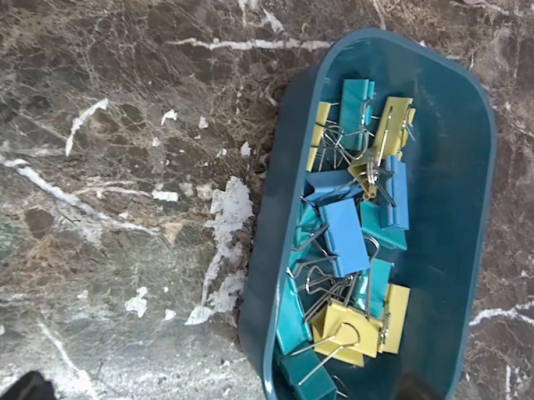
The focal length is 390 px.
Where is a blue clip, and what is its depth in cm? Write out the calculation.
Pixel: (339, 214)
Opposite edges: (335, 201), (353, 272)
Apparent span = √((353 − 335)² + (272 − 201)²) = 73 px
True span ≈ 5.1 cm
Depth = focal length × true span ÷ apparent span = 390 × 5.1 ÷ 73 = 27.2 cm
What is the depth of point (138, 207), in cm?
26.2
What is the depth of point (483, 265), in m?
0.386
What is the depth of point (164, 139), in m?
0.268
